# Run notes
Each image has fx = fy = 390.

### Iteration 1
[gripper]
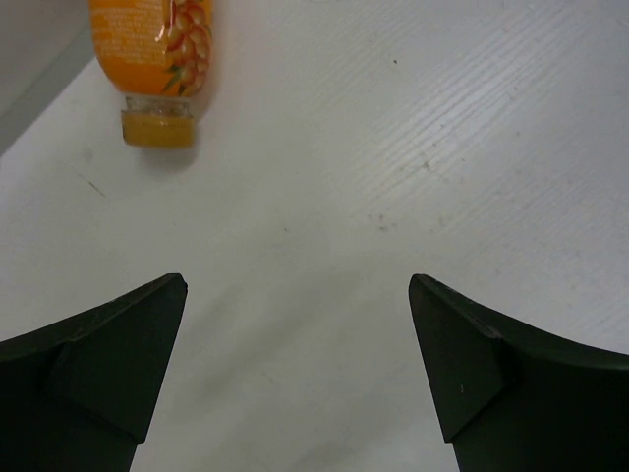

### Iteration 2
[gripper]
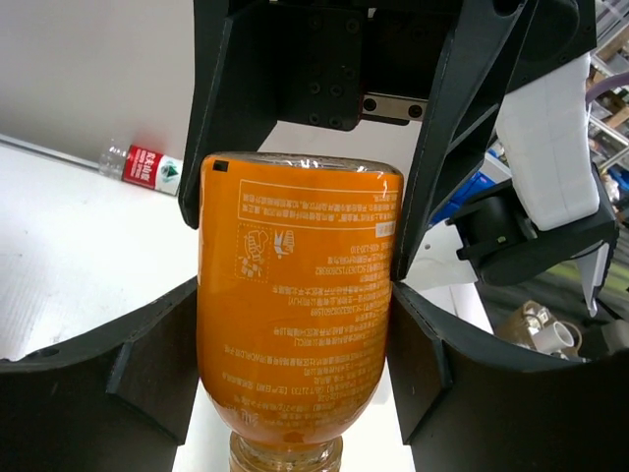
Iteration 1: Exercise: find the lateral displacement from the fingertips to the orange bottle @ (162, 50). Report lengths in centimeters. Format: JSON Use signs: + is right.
{"right_cm": -7.2}

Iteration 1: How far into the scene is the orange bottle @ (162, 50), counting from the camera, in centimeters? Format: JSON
{"answer_cm": 19.3}

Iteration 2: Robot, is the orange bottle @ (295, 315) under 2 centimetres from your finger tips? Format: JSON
{"answer": false}

